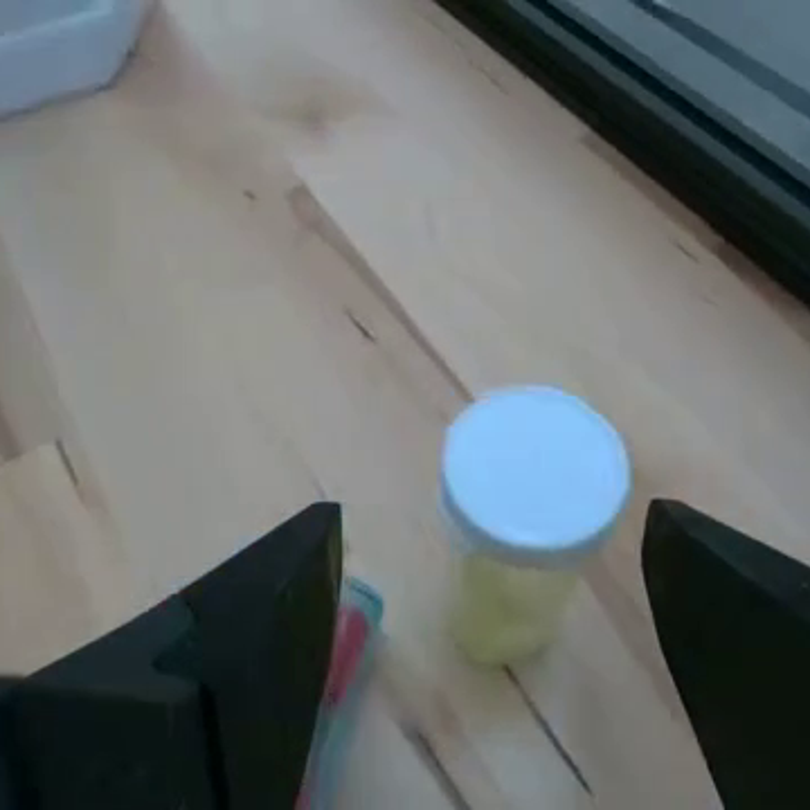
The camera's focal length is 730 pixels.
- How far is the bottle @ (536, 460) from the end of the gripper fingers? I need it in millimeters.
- Around 16 mm, I'd say.
